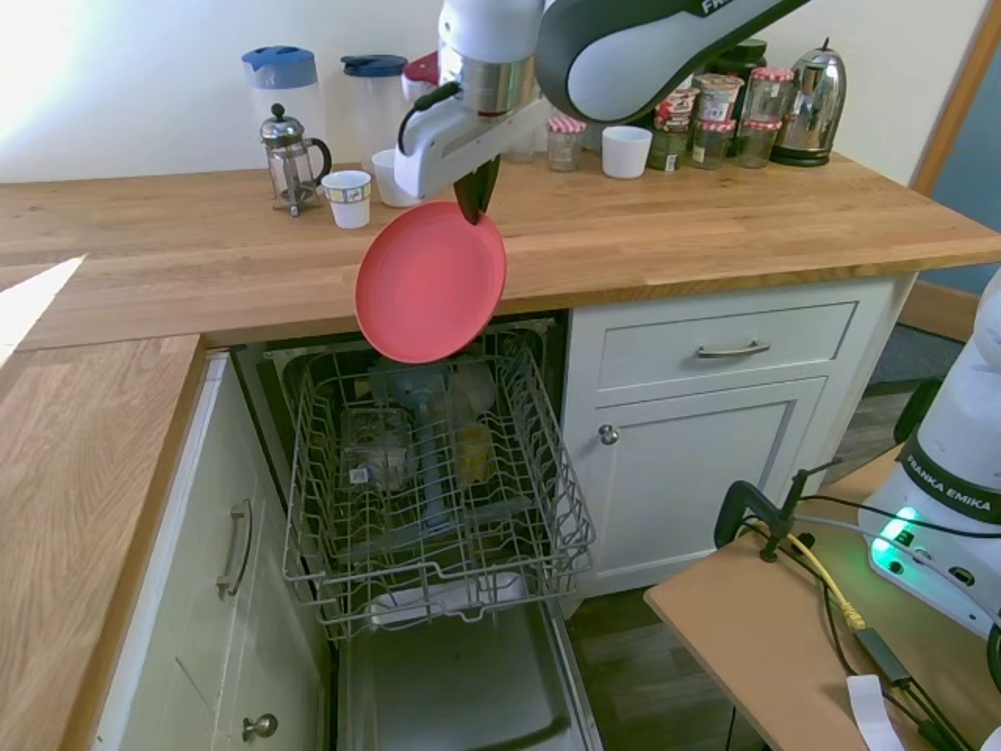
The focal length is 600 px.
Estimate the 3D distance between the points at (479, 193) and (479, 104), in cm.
14.0
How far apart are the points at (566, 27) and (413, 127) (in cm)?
17.1
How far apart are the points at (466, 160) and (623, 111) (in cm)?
19.7
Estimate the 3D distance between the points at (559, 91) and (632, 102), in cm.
5.2
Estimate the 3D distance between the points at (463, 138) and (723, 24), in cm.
24.8
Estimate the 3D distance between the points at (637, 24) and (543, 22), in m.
0.072
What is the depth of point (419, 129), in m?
0.524
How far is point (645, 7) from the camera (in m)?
0.381
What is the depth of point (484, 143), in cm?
58.9
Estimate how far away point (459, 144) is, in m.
0.564
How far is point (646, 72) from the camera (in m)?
0.407
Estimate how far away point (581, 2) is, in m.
0.392
